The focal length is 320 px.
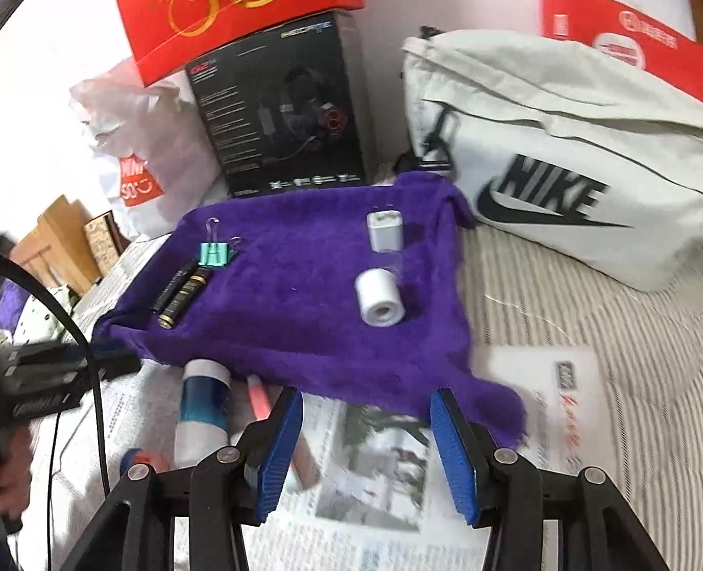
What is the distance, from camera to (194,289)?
0.972 feet

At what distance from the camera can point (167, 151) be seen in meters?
0.34

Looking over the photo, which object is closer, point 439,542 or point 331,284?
point 439,542

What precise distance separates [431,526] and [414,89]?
34.1cm

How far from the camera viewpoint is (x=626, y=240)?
0.589 feet

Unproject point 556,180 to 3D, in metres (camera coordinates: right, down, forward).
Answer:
(0.159, -0.088, 0.200)

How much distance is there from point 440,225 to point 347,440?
186 mm

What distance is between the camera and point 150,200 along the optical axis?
0.37 m

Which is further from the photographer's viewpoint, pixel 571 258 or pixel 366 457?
pixel 571 258

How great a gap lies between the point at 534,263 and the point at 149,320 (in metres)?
0.39

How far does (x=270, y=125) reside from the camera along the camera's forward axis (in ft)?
1.16

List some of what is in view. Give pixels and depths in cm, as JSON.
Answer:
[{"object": "white Nike bag", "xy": [565, 157], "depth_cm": 18.7}, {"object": "white-and-blue tube", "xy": [203, 412], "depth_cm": 16.8}, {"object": "black headphone box", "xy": [284, 111], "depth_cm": 33.6}, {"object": "printed newspaper", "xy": [376, 545], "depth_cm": 12.3}]

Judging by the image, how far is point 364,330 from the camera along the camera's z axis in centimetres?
22.7

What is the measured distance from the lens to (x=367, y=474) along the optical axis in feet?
0.51

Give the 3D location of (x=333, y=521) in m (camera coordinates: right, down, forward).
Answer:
(-0.012, 0.130, 0.137)

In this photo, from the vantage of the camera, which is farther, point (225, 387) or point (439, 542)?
point (225, 387)

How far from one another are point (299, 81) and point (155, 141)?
0.651ft

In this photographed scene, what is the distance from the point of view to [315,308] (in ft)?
0.83
